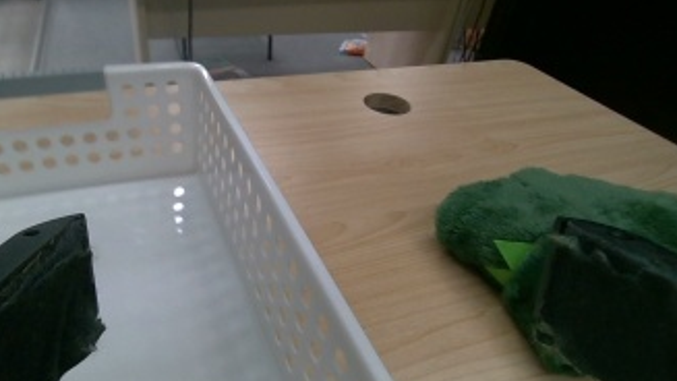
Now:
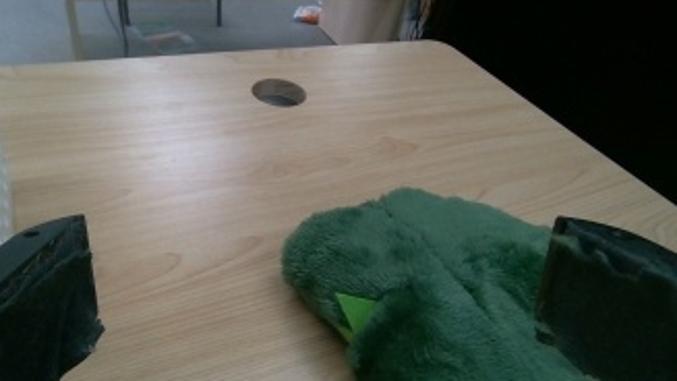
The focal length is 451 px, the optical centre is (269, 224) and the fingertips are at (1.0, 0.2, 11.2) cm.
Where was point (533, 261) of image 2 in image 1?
[659, 213]
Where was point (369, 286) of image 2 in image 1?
[523, 232]
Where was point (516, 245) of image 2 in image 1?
[641, 202]
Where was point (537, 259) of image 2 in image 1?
[662, 212]
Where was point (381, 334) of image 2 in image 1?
[538, 267]
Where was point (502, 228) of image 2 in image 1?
[623, 192]
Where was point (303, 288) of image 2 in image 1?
[458, 243]
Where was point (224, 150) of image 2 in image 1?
[355, 147]
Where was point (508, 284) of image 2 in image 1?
[639, 230]
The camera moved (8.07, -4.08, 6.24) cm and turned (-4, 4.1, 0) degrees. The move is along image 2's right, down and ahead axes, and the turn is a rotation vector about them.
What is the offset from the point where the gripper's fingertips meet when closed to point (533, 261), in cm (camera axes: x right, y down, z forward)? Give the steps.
Match in image 1: (659, 213)
Lens distortion: small
With the camera's turn undone = (659, 213) rotated by (4, -4.1, 0) degrees = (607, 183)
Disparity in y = 183 - 261 = -78 px
Pixels from centre = 183 - 224 = -41 px
Depth = (focal length * move down - pixels from centre * move ahead) / disparity = (451 * (-4.08) - (-41) * 6.24) / (-78) = (-1840.08 - (-255.84)) / (-78) = -1584.24 / (-78) = 20.3 cm
Right of the camera = (x - centre x) * depth / focal length = (533 - 269) * 20.3 / 451 = 11.9 cm
Down from the camera = (y - centre y) * depth / focal length = (261 - 224) * 20.3 / 451 = 1.7 cm
From the fingertips = (right, down, depth) - fingertips = (11.9, 1.7, 20.3) - (1.0, 0.2, 11.2) = (10.9, 1.5, 9.1) cm
Would closing now pinch that exact spot? no
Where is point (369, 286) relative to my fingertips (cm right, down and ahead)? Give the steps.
Match in image 1: (523, 232)
Lens distortion: small
With the camera's turn undone = (523, 232) rotated by (4, -4.1, 0) degrees = (482, 201)
Disparity in x = 482 - 369 = 113 px
Pixels from centre = 482 - 269 = 213 px
Depth = (focal length * move right - pixels from centre * move ahead) / disparity = (451 * 8.07 - 213 * 6.24) / 113 = (3639.57 - 1329.12) / 113 = 2310.45 / 113 = 20.4 cm
Right of the camera = (x - centre x) * depth / focal length = (369 - 269) * 20.4 / 451 = 4.5 cm
Down from the camera = (y - centre y) * depth / focal length = (286 - 224) * 20.4 / 451 = 2.8 cm
From the fingertips = (right, down, depth) - fingertips = (4.5, 2.8, 20.4) - (1.0, 0.2, 11.2) = (3.5, 2.6, 9.2) cm
Would closing now pinch that exact spot? no
